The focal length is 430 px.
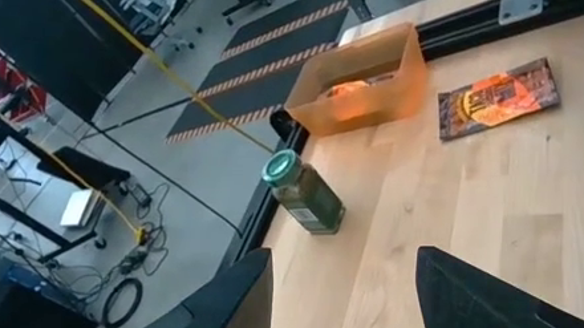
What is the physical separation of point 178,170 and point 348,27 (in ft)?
4.942

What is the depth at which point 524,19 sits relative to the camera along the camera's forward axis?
537 millimetres

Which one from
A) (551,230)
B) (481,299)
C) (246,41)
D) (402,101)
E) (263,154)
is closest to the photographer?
(481,299)

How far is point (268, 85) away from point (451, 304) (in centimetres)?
302.7

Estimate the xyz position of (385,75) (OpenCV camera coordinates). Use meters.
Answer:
(0.141, -0.133, 0.655)

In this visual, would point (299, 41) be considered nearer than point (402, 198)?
No

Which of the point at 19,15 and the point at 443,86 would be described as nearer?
the point at 443,86

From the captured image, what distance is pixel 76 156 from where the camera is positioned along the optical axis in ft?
9.853

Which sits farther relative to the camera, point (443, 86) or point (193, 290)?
point (193, 290)

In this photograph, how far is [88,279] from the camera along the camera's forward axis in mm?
2661

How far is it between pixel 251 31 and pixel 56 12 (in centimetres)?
249.2

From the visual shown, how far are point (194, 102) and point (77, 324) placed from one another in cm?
203.0

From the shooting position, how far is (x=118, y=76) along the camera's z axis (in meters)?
5.409

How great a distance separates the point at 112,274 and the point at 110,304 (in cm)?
24.4

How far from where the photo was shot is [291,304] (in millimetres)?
467

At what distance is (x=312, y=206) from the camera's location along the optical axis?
0.477 meters

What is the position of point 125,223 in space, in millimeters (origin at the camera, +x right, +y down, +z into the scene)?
(-1111, 401, 2866)

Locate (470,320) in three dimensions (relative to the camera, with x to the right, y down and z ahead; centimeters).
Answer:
(3.2, 2.8, 7.5)

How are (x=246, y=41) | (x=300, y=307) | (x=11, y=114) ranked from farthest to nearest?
(x=246, y=41) → (x=11, y=114) → (x=300, y=307)

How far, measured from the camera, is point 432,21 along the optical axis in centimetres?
65.8

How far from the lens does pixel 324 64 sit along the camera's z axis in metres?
0.700

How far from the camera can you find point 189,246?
2.284 metres

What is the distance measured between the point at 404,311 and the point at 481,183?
15.3 centimetres
